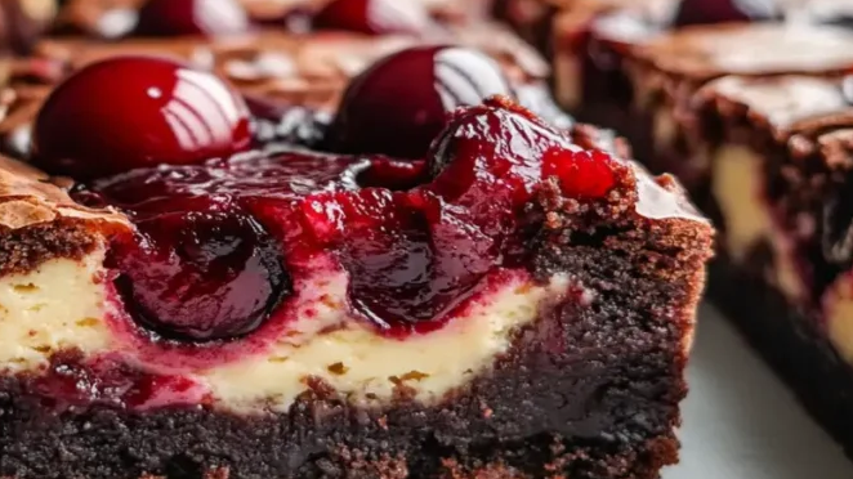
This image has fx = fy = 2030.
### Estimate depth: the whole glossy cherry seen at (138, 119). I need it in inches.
It's 7.4 in away.

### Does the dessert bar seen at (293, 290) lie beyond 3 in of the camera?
yes

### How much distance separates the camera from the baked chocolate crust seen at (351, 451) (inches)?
7.2 in from the camera.

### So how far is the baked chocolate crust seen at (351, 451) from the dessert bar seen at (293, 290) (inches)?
Roughly 0.6 in in a straight line.

